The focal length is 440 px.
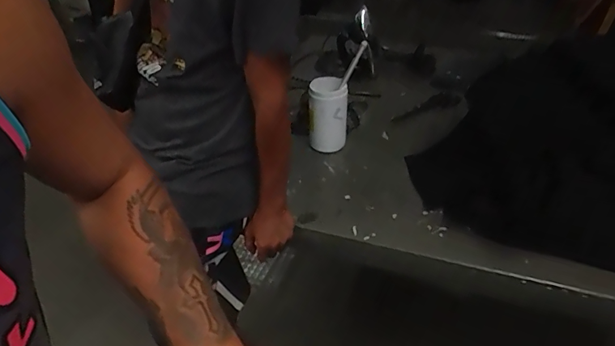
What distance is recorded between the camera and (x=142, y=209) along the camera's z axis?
419 mm

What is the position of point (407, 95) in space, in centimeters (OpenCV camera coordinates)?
(30.2, -23.5, 131.4)

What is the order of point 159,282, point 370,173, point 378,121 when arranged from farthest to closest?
point 378,121 > point 370,173 > point 159,282

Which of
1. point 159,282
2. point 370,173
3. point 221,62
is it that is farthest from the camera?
point 370,173

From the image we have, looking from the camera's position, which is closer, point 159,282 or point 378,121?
point 159,282

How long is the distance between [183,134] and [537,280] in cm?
69.1

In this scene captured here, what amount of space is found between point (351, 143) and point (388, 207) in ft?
0.872

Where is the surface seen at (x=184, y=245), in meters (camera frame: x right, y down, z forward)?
(-0.120, 0.071, 0.425)

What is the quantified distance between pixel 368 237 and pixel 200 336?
54.4 cm

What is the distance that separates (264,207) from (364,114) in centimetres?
50.1

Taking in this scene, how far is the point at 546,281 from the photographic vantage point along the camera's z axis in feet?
2.559

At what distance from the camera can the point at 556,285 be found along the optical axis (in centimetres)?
77.3

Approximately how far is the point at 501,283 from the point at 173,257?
0.646 metres

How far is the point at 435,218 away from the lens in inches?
35.68

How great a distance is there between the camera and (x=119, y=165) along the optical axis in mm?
409

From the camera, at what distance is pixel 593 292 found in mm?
753

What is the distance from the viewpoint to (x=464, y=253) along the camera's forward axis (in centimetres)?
84.8

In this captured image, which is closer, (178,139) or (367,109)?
(178,139)

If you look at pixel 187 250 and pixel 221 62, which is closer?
pixel 187 250

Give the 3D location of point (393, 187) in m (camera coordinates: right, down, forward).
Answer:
(0.197, 0.033, 1.000)

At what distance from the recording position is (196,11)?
68.5cm

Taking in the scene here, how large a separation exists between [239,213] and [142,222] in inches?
19.93

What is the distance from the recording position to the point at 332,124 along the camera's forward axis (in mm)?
1096
